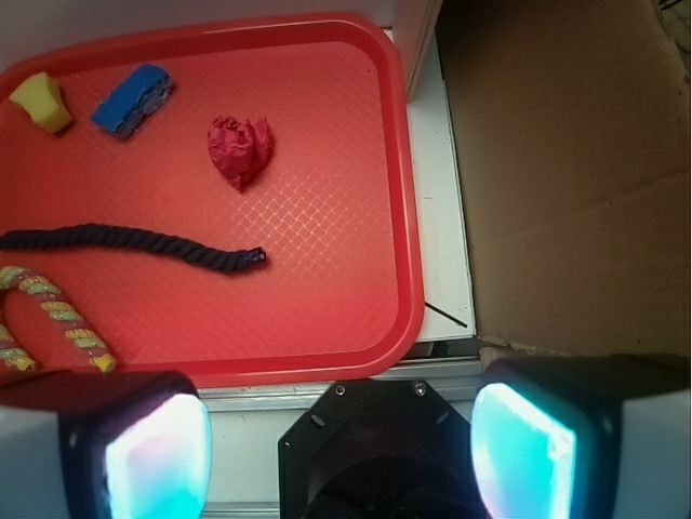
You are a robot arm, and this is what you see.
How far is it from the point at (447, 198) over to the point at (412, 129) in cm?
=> They're about 6.8 centimetres apart.
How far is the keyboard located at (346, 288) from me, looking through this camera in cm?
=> The camera can't see the keyboard from here.
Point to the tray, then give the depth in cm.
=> (325, 325), 29.4 centimetres
